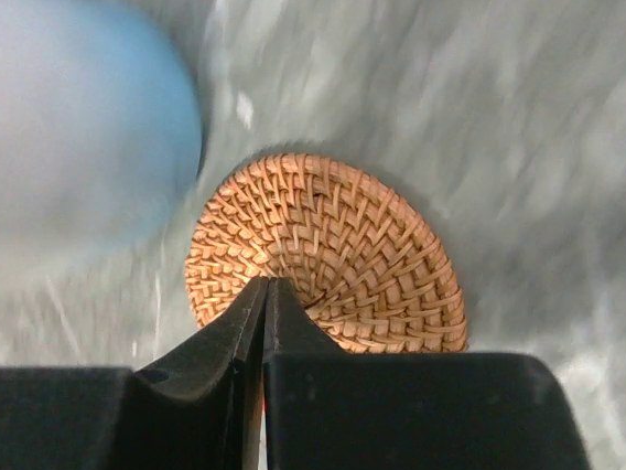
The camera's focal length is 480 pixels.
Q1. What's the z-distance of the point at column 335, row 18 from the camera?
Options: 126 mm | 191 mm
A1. 126 mm

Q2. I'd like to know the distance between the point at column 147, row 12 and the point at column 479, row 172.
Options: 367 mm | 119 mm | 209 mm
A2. 119 mm

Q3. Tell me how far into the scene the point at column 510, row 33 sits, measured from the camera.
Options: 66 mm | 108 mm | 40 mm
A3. 108 mm

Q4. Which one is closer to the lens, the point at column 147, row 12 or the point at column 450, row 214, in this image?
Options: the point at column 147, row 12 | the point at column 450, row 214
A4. the point at column 450, row 214

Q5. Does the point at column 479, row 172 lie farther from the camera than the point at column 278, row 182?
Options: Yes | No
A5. No

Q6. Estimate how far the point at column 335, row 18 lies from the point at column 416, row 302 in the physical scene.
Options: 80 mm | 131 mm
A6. 80 mm

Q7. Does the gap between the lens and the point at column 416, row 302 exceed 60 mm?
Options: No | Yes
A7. Yes

